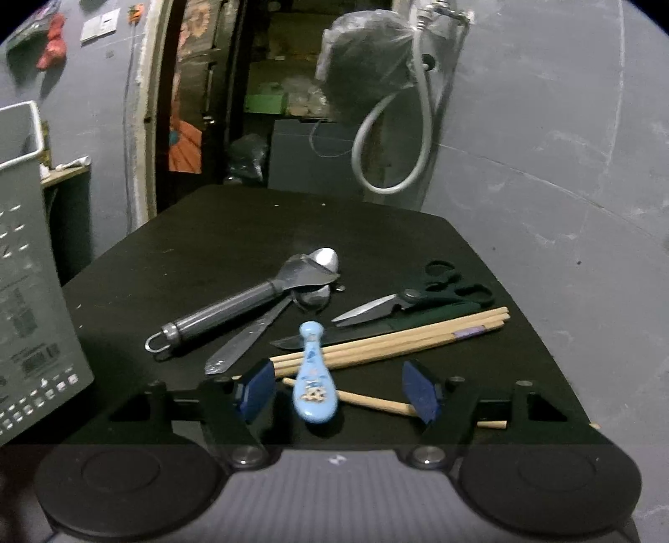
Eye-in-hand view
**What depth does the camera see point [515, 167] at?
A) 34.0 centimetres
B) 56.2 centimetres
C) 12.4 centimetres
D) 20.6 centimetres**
A)

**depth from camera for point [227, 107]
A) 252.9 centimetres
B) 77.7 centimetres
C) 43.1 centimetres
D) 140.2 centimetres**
D)

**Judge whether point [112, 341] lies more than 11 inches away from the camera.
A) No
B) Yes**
A)

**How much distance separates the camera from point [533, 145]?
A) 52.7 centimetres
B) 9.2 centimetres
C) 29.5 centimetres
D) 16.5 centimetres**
C)

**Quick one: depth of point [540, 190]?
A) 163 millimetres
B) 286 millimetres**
B)

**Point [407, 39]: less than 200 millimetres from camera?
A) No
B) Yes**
A)

